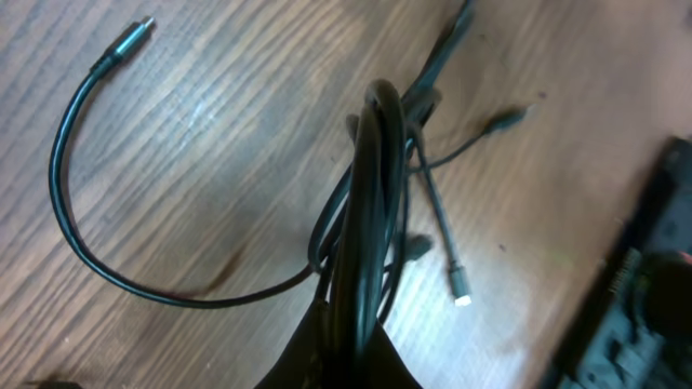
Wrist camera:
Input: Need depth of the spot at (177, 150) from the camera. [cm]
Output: 20.2 cm
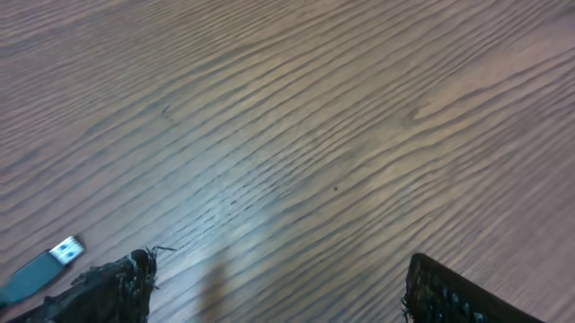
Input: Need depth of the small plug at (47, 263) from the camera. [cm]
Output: 17.3 cm
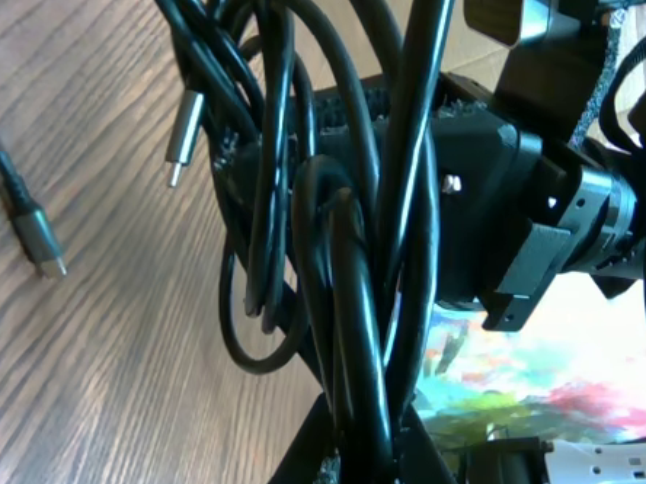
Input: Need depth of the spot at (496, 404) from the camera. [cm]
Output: 143.4 cm
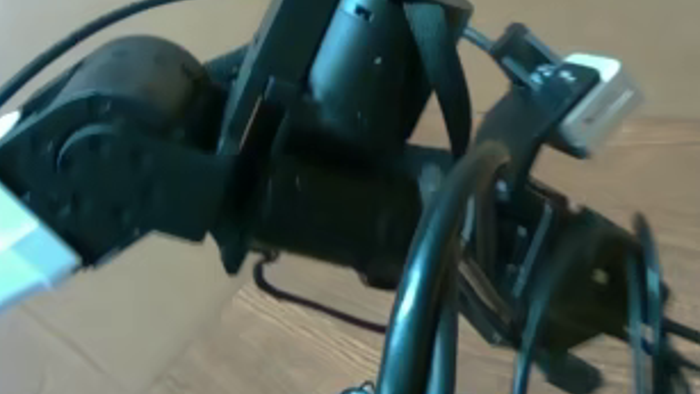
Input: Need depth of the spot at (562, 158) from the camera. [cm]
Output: 86.0 cm
